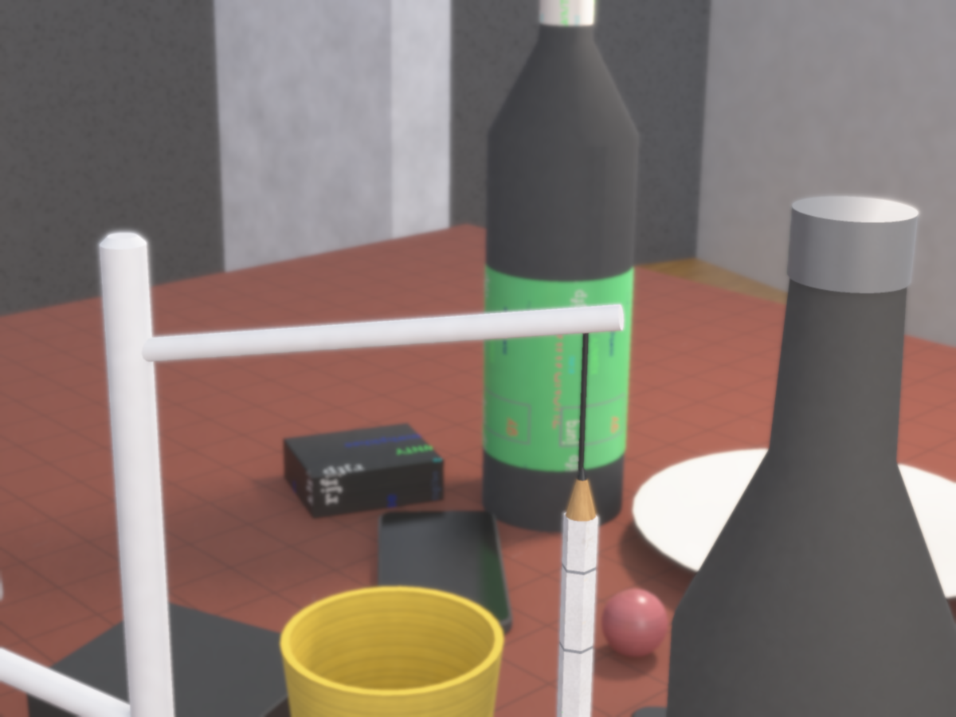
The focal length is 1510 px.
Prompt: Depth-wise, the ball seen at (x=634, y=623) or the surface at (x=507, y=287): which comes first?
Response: The ball seen at (x=634, y=623) is closest.

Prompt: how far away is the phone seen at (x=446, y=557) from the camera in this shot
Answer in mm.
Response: About 850 millimetres from the camera.

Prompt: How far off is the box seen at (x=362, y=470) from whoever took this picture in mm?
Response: Close to 920 millimetres.

